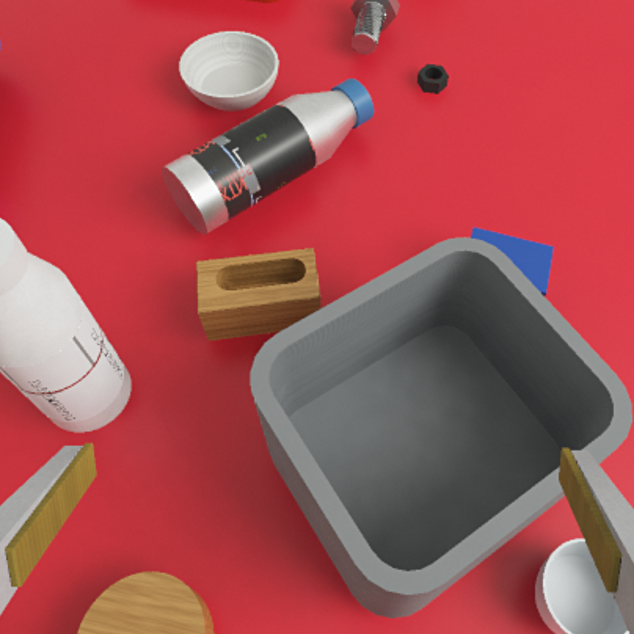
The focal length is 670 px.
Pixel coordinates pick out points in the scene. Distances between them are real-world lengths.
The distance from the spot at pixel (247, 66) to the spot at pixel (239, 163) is 13.5 cm.
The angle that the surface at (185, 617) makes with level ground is 0 degrees.
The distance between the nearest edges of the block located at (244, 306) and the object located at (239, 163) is 3.0 cm.
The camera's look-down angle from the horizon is 62 degrees.
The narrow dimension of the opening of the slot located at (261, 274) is 1.6 cm.
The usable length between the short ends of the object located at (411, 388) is 11.6 cm.
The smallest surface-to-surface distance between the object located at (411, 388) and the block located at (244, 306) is 3.0 cm.
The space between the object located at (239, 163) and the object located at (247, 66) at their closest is 2.6 cm.
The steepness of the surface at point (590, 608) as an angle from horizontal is 0 degrees.
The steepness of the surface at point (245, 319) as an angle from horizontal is 90 degrees.
